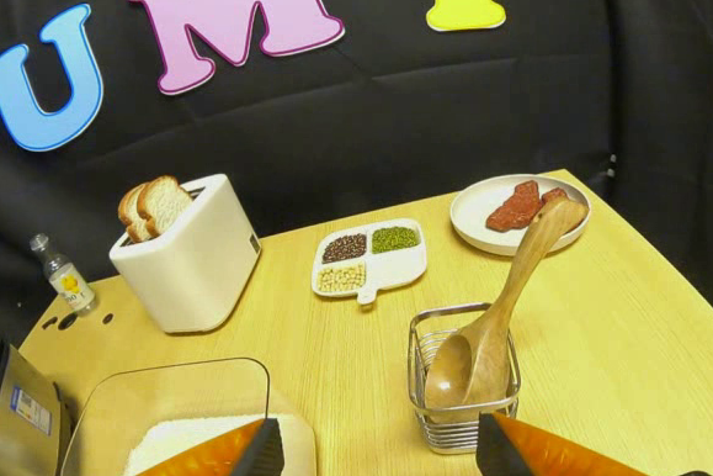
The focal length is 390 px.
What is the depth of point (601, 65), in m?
0.714
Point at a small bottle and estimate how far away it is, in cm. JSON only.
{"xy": [62, 274], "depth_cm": 57.1}
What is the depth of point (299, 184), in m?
0.751
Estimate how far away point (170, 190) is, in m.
0.481
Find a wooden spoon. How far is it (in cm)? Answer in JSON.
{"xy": [467, 373], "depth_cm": 27.5}
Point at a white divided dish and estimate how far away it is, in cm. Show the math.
Pixel: (397, 268)
Edges: (309, 276), (426, 251)
Size in the image = √((426 − 309)² + (276 − 251)²) = 120 px
Actual size ≈ 16.4 cm
Depth = focal length × actual size ÷ size in the image = 390 × 16.4 ÷ 120 = 53.3 cm
